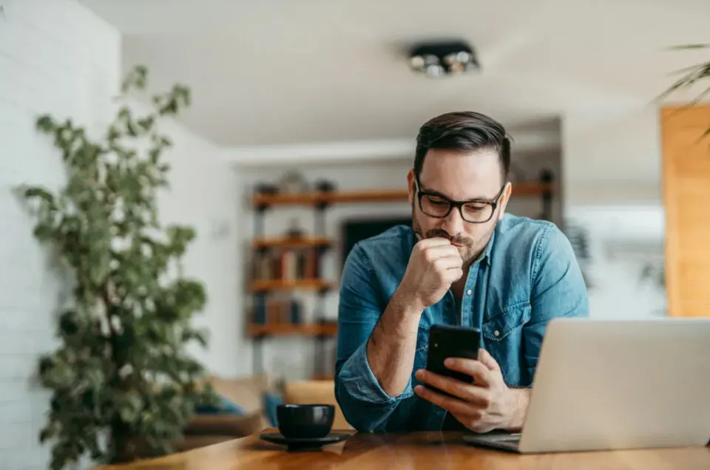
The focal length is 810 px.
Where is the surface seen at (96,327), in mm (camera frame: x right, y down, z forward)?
(-1158, 416, 3648)

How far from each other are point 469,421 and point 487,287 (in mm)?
451

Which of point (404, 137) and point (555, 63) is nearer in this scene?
point (555, 63)

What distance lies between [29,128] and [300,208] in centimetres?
470

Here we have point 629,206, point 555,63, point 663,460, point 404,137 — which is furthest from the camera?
point 404,137

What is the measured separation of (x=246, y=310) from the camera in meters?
7.96

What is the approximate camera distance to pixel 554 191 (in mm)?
7305

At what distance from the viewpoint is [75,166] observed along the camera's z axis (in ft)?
12.0

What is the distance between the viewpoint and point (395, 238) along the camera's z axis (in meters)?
1.85

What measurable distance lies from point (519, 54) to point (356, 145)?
2753mm

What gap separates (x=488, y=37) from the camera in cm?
452

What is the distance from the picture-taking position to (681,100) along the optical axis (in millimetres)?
5754

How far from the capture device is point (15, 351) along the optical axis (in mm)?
3283

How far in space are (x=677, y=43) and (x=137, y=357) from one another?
339 centimetres

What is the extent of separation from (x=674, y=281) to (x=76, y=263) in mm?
4112

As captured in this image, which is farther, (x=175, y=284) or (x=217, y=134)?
(x=217, y=134)

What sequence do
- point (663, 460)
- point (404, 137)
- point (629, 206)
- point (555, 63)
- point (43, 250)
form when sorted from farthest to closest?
1. point (404, 137)
2. point (629, 206)
3. point (555, 63)
4. point (43, 250)
5. point (663, 460)

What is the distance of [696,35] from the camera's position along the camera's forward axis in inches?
176

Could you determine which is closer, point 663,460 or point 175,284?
point 663,460

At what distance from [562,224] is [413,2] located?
3.46 meters

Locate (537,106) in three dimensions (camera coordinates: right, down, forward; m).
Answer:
(1.34, -0.95, 6.00)

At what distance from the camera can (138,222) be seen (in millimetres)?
3701

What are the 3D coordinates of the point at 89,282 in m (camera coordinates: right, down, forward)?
(-1.16, 0.21, 3.56)
